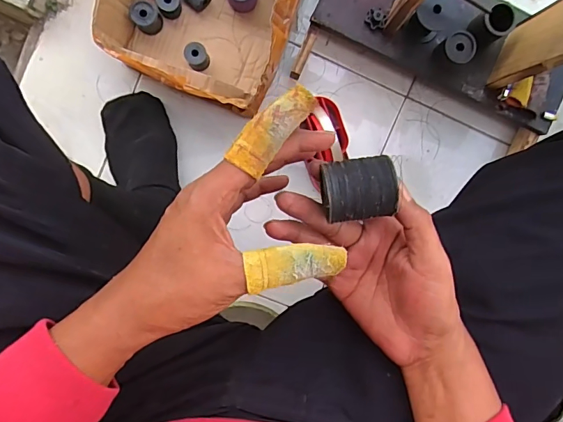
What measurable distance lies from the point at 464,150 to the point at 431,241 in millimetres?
470

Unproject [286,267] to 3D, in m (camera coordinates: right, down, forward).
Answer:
(0.003, 0.037, 0.286)

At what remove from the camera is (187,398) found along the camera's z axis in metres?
0.352

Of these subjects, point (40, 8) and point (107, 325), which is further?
point (40, 8)

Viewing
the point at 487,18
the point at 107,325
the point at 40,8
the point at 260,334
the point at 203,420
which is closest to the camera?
the point at 107,325

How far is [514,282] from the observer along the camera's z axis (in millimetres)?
345

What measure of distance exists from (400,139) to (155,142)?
392 mm

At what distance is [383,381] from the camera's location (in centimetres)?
37.5

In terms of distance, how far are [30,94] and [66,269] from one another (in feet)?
1.577

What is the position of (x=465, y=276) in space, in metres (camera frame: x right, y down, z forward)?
(0.164, 0.058, 0.376)

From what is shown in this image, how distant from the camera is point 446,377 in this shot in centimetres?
33.0

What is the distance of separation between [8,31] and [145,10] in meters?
0.376

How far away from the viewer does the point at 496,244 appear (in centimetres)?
35.7

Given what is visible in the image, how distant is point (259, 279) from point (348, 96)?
500 mm

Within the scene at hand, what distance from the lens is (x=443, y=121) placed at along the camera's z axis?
70.5 cm

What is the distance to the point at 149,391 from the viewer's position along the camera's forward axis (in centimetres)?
35.8

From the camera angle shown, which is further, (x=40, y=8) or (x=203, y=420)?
(x=40, y=8)

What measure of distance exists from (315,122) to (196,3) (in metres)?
0.258

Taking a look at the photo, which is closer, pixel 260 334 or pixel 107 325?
pixel 107 325

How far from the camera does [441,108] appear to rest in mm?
701

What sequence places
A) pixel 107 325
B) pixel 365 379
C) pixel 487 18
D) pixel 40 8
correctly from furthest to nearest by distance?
pixel 40 8
pixel 487 18
pixel 365 379
pixel 107 325

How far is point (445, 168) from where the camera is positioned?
2.359 feet

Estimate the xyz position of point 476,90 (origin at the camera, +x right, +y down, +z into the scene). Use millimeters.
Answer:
(296, -182, 637)
